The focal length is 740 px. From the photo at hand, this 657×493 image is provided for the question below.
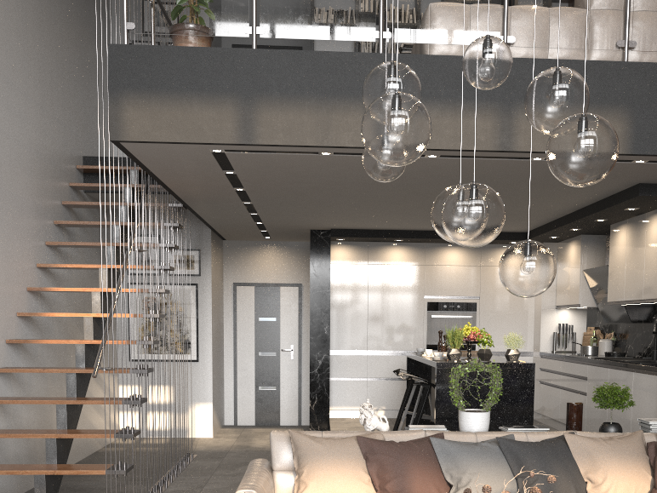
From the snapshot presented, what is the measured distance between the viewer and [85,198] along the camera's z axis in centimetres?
849

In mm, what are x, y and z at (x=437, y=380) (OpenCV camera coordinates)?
(976, 1177, 6543)

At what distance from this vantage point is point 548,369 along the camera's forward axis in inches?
355

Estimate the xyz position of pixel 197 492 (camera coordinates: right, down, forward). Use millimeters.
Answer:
(-1160, 2125, 6297)

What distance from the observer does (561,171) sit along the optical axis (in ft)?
8.39

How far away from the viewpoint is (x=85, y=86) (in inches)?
343

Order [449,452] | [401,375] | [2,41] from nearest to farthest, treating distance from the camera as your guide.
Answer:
[449,452] < [2,41] < [401,375]

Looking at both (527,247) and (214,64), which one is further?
(214,64)

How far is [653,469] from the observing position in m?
4.46

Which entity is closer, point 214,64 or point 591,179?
point 591,179

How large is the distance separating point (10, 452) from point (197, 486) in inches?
61.8

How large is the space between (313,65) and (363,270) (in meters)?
4.88

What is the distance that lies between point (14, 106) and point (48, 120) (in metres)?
0.83

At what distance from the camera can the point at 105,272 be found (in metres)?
6.92

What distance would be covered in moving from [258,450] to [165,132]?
15.0 feet

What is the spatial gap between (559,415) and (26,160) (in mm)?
6189

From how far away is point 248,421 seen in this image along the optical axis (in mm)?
10598

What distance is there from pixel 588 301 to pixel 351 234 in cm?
295

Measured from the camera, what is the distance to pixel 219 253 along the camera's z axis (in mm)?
10417

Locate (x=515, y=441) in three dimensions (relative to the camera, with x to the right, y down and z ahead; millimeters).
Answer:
(1118, 1149, 4292)

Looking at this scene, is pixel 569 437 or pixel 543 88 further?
pixel 569 437

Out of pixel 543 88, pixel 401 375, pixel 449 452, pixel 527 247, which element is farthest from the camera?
pixel 401 375

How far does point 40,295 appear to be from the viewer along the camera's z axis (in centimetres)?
697
